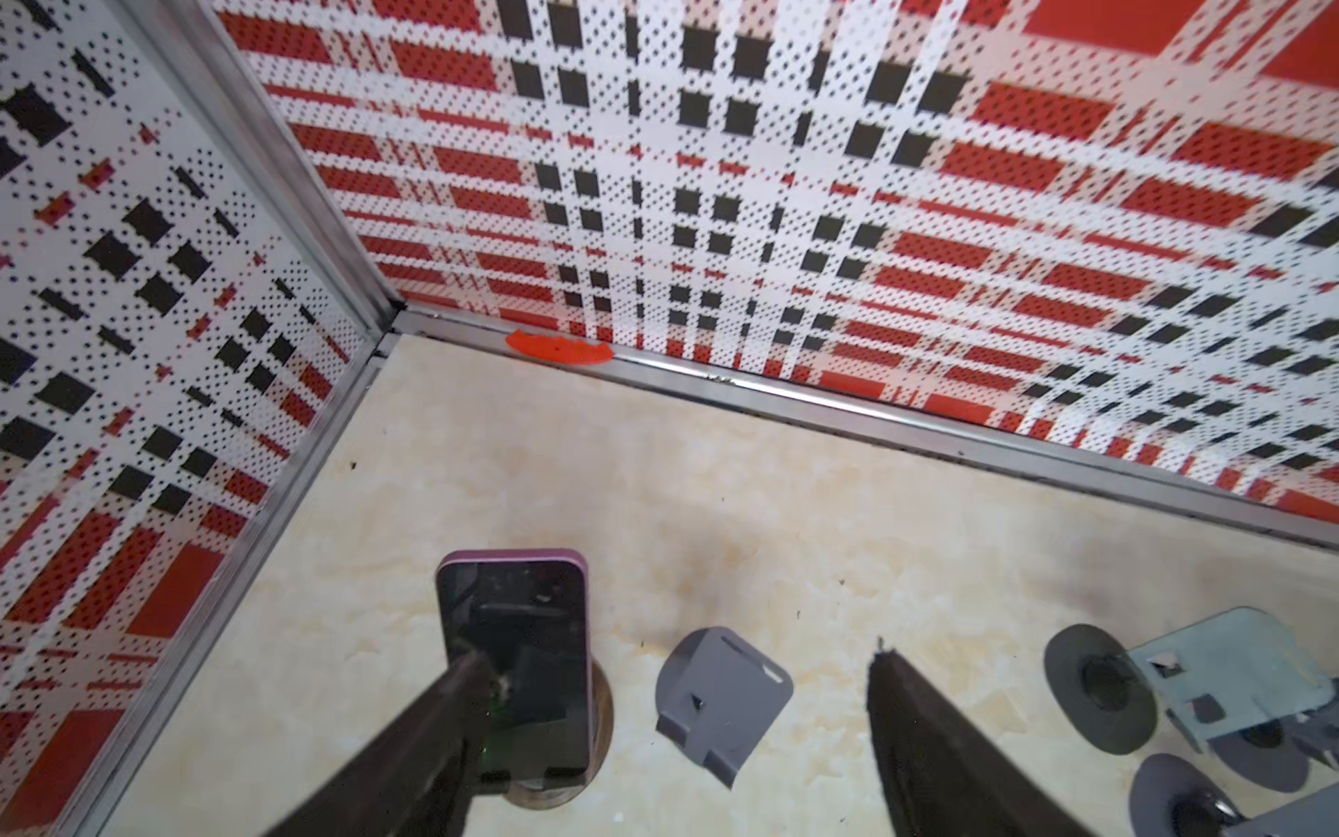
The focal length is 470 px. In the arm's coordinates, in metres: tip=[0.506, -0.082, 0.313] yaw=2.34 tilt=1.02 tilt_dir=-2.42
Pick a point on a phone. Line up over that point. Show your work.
Phone: pixel (509, 594)
Where the gripper would land: (645, 712)
Gap right in the picture ≈ -0.071 m
Gap up in the picture ≈ 0.045 m
Picture right, in the arm's axes = (cos(yaw), sin(yaw)) = (cos(2.34), sin(2.34)) = (-0.696, 0.718)
Picture up, in the arm's axes = (-sin(yaw), cos(yaw)) = (-0.718, -0.696)
Move = gap right · picture right + gap up · picture up = -0.071 · (-0.696, 0.718) + 0.045 · (-0.718, -0.696) = (0.017, -0.082) m
New position = tip + move = (0.506, -0.082) + (0.017, -0.082) = (0.523, -0.164) m
Distance to move = √(0.017² + (-0.082)²) = 0.084 m
Lined up already (within 0.02 m)? 0.084 ≥ 0.02, so no
